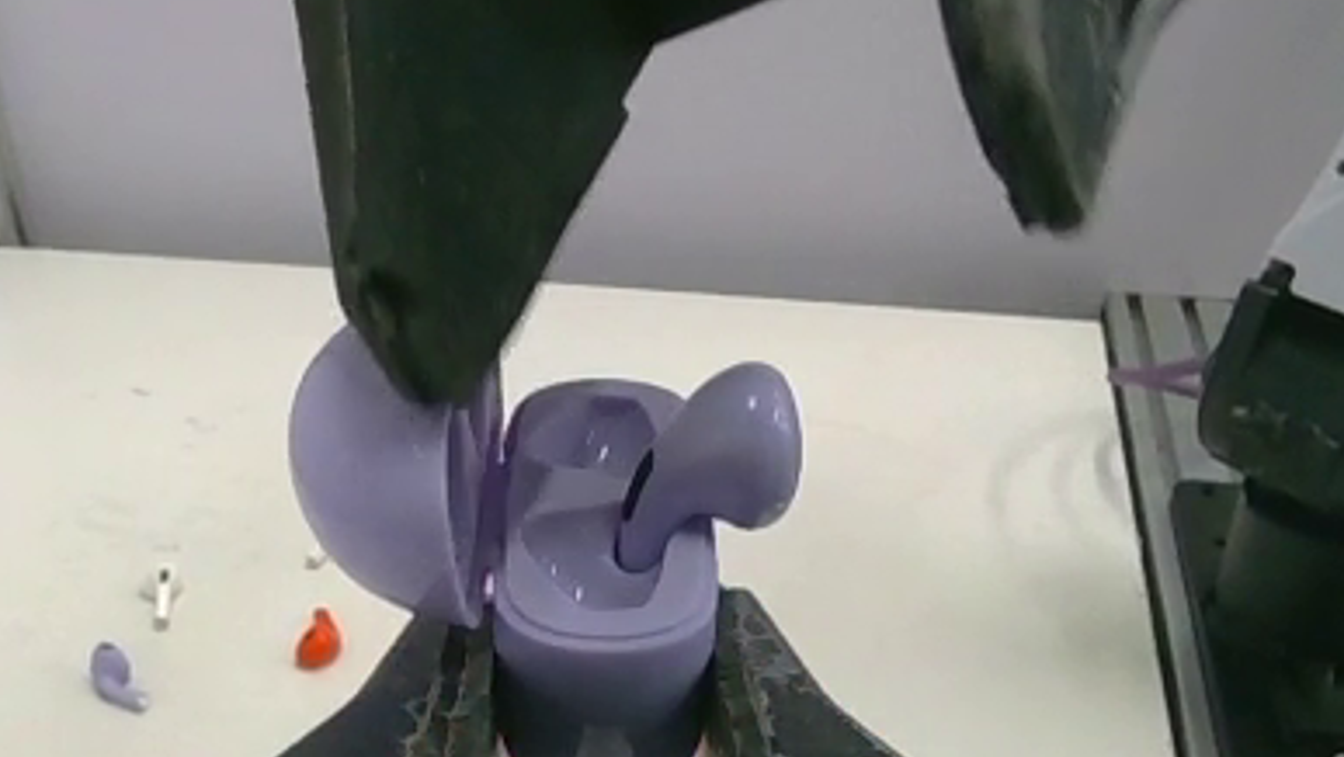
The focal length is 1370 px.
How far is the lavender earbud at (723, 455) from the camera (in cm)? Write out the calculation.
True size ≈ 1.7 cm
Edges: (628, 491), (798, 428)
Size in pixels = √((798 − 628)² + (491 − 428)²) = 181 px
Depth = focal length × true size / size in pixels = 1370 × 1.7 / 181 = 12.9 cm
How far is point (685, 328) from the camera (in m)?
0.765
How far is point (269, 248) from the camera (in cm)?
89.8
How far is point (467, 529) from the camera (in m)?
0.121
